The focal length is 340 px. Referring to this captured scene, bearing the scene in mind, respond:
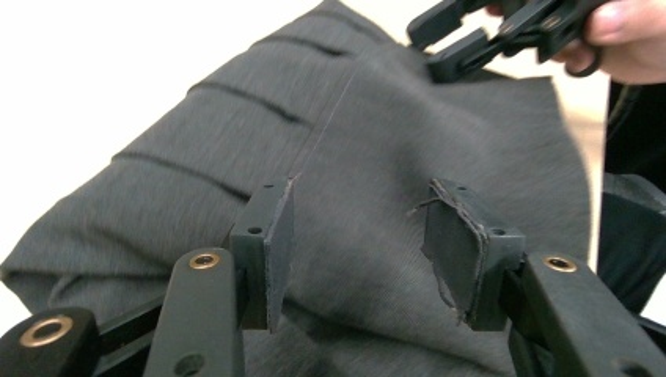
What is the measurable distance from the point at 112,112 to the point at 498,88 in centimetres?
25.3

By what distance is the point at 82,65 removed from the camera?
22.6 cm

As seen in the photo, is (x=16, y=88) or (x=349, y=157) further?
(x=16, y=88)

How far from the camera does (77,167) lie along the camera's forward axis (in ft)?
0.60

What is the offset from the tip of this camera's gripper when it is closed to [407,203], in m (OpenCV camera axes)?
(0.030, 0.002, 0.067)

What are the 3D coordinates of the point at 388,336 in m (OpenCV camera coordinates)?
(0.025, 0.066, 0.150)

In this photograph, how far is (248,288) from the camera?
0.249 feet

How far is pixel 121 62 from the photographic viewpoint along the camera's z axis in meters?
0.24

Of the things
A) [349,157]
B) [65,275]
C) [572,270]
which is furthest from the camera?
[349,157]

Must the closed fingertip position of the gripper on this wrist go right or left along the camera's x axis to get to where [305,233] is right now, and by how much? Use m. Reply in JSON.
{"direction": "left", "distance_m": 0.022}

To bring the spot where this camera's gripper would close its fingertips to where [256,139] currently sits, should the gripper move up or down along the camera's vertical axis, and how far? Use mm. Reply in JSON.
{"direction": "up", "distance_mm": 30}

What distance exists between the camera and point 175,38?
0.873 ft

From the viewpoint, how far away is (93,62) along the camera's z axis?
0.755 feet

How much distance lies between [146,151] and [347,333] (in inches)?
4.63

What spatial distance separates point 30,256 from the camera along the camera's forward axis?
5.01 inches

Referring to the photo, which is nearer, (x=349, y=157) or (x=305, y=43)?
(x=349, y=157)

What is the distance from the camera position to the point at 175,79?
0.784 ft

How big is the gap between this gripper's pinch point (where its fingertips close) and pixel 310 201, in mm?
52

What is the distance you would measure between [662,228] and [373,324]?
1.029 ft

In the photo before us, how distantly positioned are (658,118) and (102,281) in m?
1.33

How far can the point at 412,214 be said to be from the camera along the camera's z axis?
17.7 cm

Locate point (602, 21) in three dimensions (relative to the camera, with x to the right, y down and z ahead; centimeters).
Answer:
(15.5, -9.5, 19.3)

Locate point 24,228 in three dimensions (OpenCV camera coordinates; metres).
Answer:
(-0.143, 0.019, 0.157)

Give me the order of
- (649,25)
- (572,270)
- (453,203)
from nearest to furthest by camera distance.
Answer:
(572,270) → (453,203) → (649,25)

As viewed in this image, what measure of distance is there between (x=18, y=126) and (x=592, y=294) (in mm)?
261

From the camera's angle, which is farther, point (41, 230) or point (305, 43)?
point (305, 43)

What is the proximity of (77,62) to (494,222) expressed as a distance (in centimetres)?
27.2
